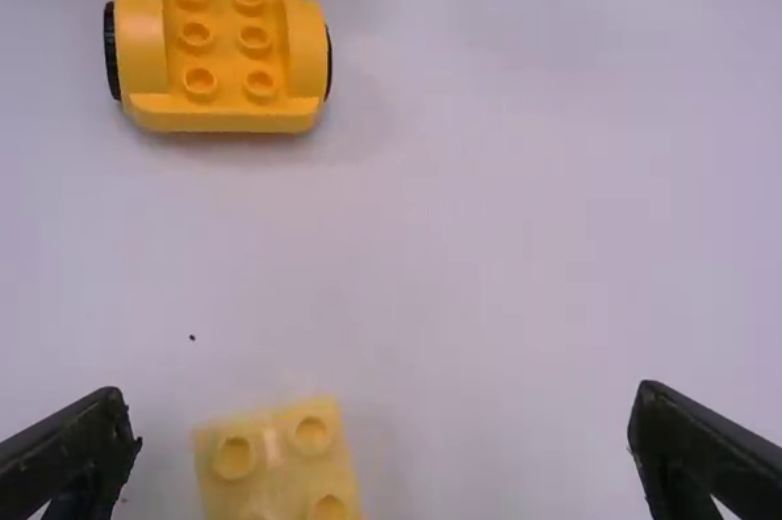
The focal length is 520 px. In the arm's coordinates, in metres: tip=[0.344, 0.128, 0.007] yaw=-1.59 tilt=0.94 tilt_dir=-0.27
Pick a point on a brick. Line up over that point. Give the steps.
Brick: at (281, 470)
Going straight down, the gripper lands at: (343, 425)
Error right in the image ≈ -0.014 m
Error up in the image ≈ -0.009 m
Image right, in the arm's axes = (cos(yaw), sin(yaw)) = (cos(-1.59), sin(-1.59)) = (-0.019, -1.000)
Image up, in the arm's axes = (-sin(yaw), cos(yaw)) = (1.000, -0.019)
Move = error right × image right + error up × image up = -0.014 × (-0.019, -1.000) + (-0.009) × (1.000, -0.019) = (-0.009, 0.014) m
Goal = tip + move = (0.344, 0.128) + (-0.009, 0.014) = (0.335, 0.142) m
Length of the move = √((-0.009)² + 0.014²) = 0.017 m
Lined up to begin with (within 0.02 m)? 0.017 < 0.02, so yes
